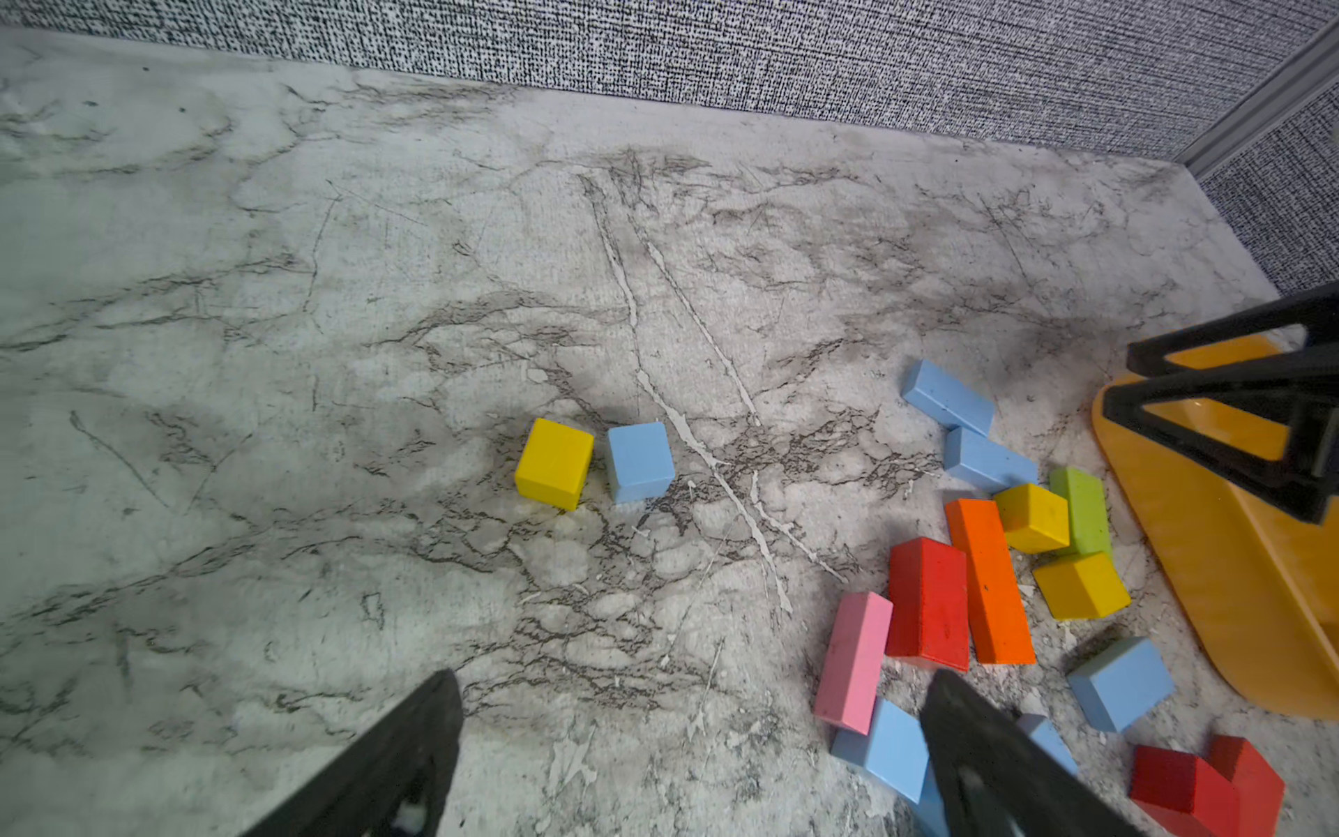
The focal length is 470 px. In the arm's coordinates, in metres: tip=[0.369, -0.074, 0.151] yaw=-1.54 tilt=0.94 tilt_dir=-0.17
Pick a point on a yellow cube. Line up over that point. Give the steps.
Yellow cube: pixel (555, 457)
Where the gripper would land: (607, 676)
Gap right in the picture ~ -0.032 m
Gap up in the picture ~ 0.086 m
Picture right, in the arm's axes = (cos(yaw), sin(yaw)) = (cos(-1.54), sin(-1.54)) = (0.031, -1.000)
Picture up, in the arm's axes = (-sin(yaw), cos(yaw)) = (1.000, 0.031)
Move = gap right * picture right + gap up * picture up = -0.032 * (0.031, -1.000) + 0.086 * (1.000, 0.031) = (0.085, 0.035) m
Target = tip + move = (0.369, -0.074) + (0.085, 0.035) = (0.454, -0.039) m
Length of the move = sqrt(0.085**2 + 0.035**2) = 0.092 m
Lined up already (within 0.02 m)? 0.092 >= 0.02, so no
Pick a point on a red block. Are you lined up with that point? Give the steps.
Red block: pixel (927, 568)
Where the gripper would land: (607, 676)
Gap right in the picture ~ 0.162 m
Gap up in the picture ~ 0.047 m
Picture right, in the arm's axes = (cos(yaw), sin(yaw)) = (cos(-1.54), sin(-1.54)) = (0.031, -1.000)
Picture up, in the arm's axes = (-sin(yaw), cos(yaw)) = (1.000, 0.031)
Move = gap right * picture right + gap up * picture up = 0.162 * (0.031, -1.000) + 0.047 * (1.000, 0.031) = (0.052, -0.161) m
Target = tip + move = (0.369, -0.074) + (0.052, -0.161) = (0.421, -0.235) m
Length of the move = sqrt(0.052**2 + (-0.161)**2) = 0.169 m
Lined up (within 0.02 m)? 0.169 >= 0.02, so no
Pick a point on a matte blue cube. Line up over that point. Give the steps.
Matte blue cube: pixel (639, 446)
Where the gripper would land: (607, 676)
Gap right in the picture ~ 0.007 m
Gap up in the picture ~ 0.096 m
Picture right, in the arm's axes = (cos(yaw), sin(yaw)) = (cos(-1.54), sin(-1.54)) = (0.031, -1.000)
Picture up, in the arm's axes = (-sin(yaw), cos(yaw)) = (1.000, 0.031)
Move = gap right * picture right + gap up * picture up = 0.007 * (0.031, -1.000) + 0.096 * (1.000, 0.031) = (0.096, -0.004) m
Target = tip + move = (0.369, -0.074) + (0.096, -0.004) = (0.465, -0.078) m
Length of the move = sqrt(0.096**2 + (-0.004)**2) = 0.096 m
Lined up already (within 0.02 m)? 0.096 >= 0.02, so no
